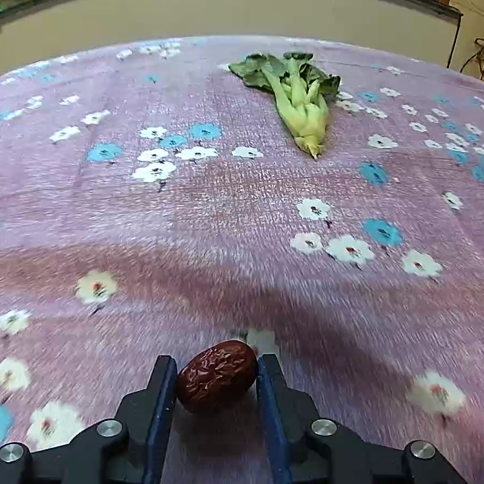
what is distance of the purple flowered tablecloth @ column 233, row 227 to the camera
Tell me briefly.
Its depth is about 177 mm.
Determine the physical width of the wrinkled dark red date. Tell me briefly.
About 22 mm, judging by the image.
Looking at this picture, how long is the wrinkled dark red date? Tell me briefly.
Maybe 32 mm.
